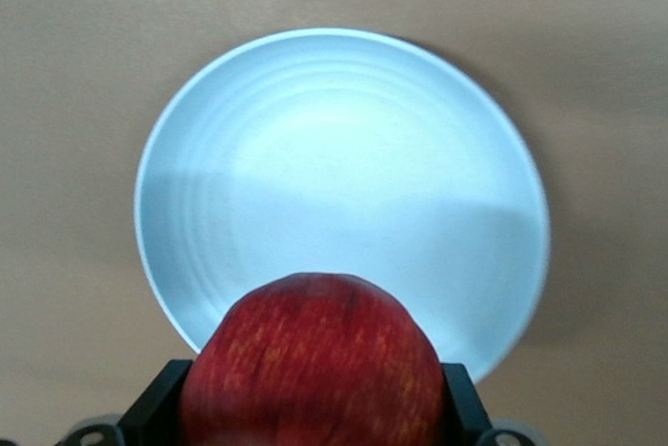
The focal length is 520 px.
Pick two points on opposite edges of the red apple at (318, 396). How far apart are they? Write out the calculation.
Physical size ~ 6.5 cm
Opposite edges: (181, 396), (443, 396)
Size in the image = 443 - 181 = 262 px
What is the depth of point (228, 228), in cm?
27.5
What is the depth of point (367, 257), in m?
0.267
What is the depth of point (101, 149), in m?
0.281
